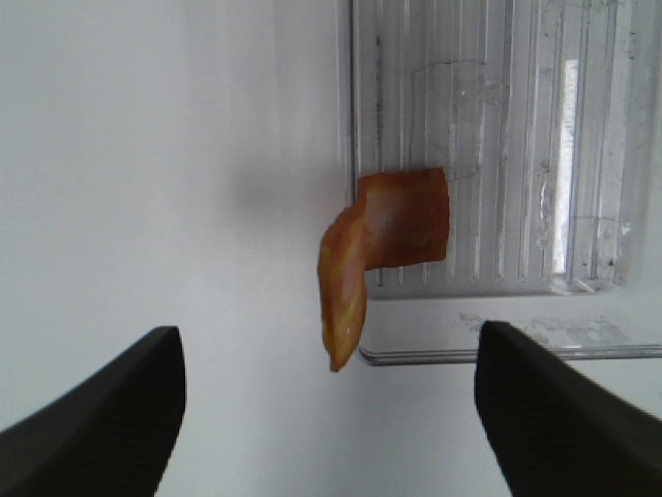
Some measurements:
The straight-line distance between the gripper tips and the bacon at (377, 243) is 112 mm.
